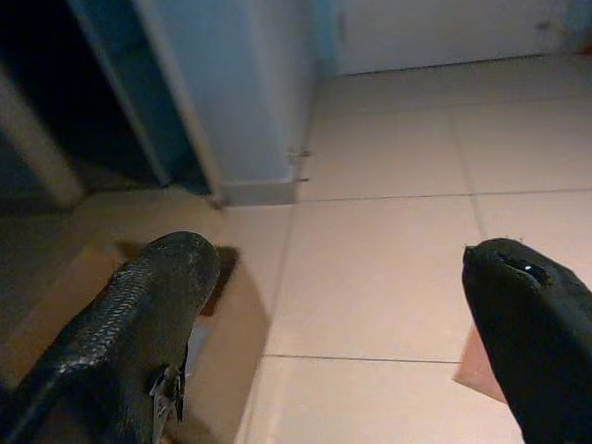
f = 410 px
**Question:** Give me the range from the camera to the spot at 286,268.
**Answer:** Depth: 1077 mm.

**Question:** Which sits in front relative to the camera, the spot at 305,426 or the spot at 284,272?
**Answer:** The spot at 305,426 is closest.

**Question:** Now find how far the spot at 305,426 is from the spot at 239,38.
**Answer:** Best guess: 860 mm.

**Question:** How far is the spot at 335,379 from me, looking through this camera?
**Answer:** The spot at 335,379 sits about 857 mm away.

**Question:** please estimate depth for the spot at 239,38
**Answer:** The camera is 948 mm from the spot at 239,38.

